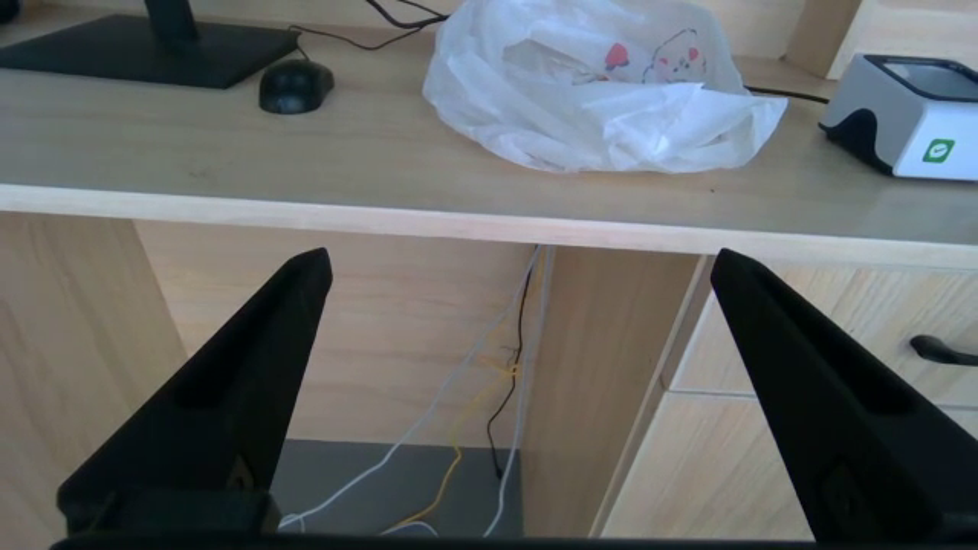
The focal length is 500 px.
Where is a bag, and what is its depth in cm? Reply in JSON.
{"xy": [595, 84], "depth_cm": 26.9}
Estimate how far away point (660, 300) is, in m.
0.381
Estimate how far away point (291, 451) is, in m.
1.100
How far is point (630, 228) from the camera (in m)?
0.290
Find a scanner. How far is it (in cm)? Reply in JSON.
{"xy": [908, 116], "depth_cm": 37.2}
